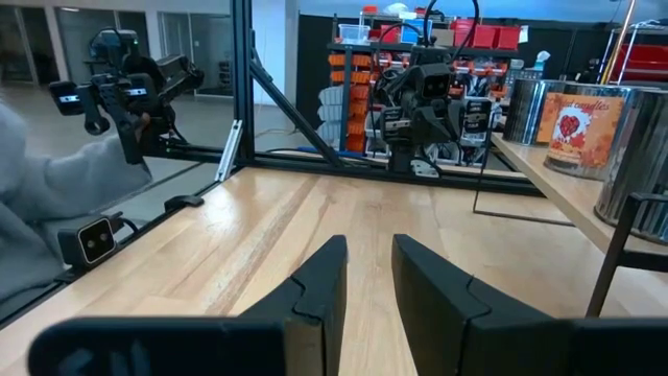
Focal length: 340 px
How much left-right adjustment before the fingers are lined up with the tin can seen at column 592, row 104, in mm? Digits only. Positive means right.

233

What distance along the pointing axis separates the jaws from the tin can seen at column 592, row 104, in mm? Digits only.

228

